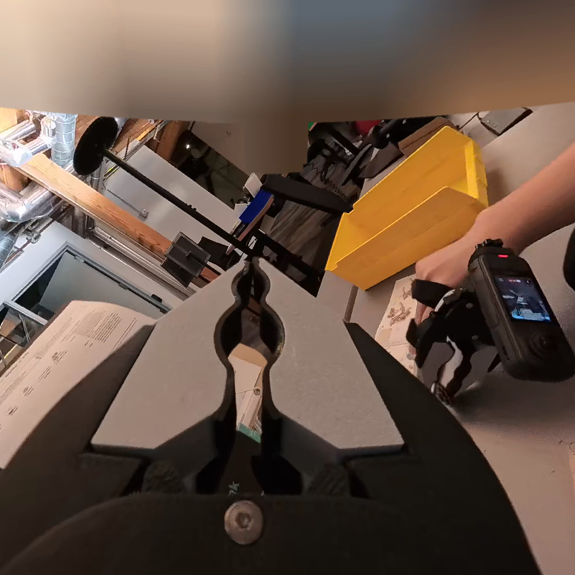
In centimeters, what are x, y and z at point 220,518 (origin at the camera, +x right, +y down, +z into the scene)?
(-1.1, 3.6, 4.9)

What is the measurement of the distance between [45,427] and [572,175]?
42.1 centimetres

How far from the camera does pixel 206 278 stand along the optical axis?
3041 mm

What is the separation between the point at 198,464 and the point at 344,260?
630mm

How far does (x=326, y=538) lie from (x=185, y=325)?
0.06 meters

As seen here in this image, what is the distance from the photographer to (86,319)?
0.56 metres

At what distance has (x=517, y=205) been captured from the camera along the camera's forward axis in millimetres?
358

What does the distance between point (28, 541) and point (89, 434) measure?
0.72 inches

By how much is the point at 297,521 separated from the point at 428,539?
0.062 feet

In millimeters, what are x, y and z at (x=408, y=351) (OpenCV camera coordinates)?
(176, 97, 514)

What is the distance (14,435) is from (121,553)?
55.7 cm

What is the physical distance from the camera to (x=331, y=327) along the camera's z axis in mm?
96

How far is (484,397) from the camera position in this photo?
0.39 metres

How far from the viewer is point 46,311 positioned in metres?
4.19

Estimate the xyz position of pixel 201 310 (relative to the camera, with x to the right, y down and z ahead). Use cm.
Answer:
(-2.7, 0.7, 9.9)

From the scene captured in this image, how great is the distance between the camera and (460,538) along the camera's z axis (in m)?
0.05

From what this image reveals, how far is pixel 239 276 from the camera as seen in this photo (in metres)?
0.12

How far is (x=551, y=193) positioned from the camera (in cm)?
33.7
